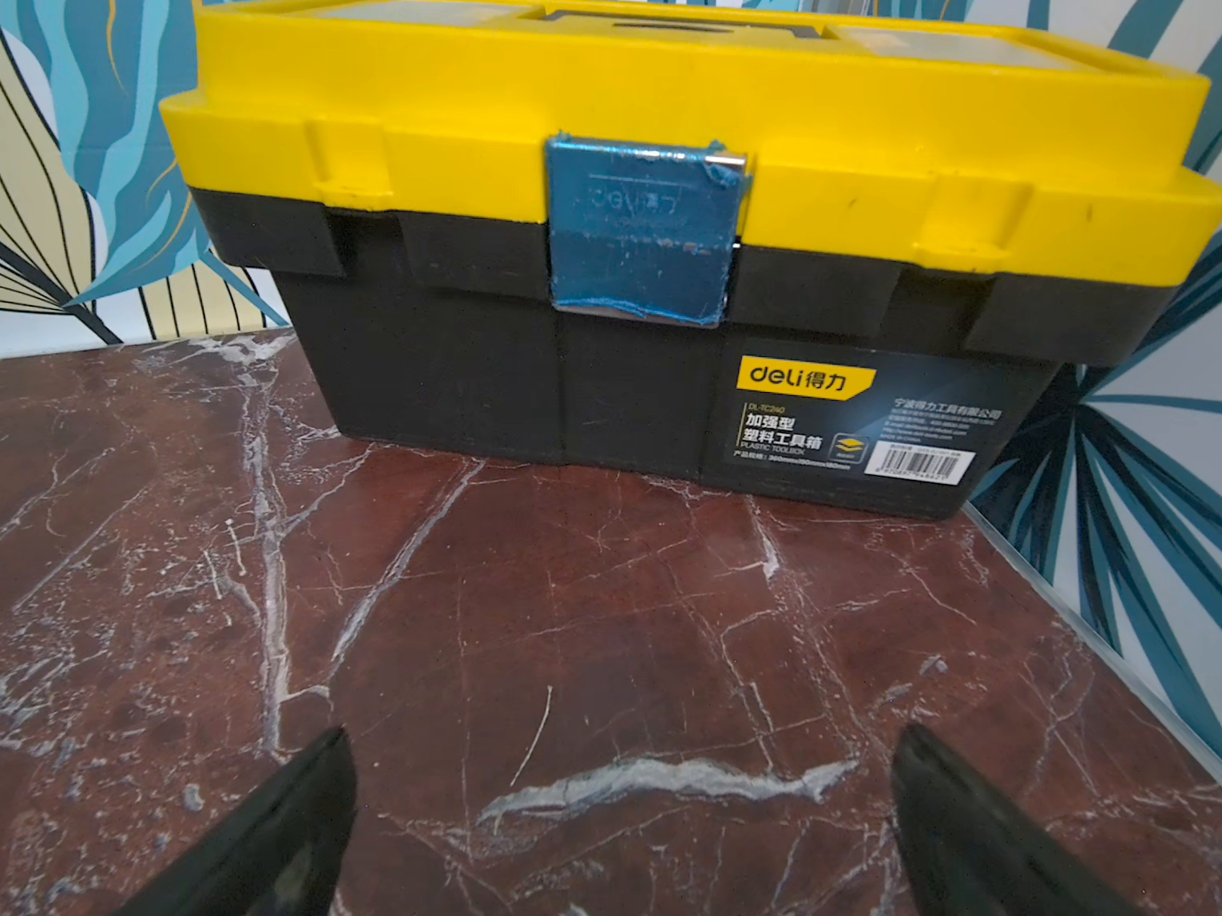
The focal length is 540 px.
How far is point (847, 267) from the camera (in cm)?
18.6
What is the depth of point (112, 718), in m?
0.194
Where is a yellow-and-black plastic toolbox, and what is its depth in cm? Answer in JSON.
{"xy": [679, 224], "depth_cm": 18.4}
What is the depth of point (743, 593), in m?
0.241
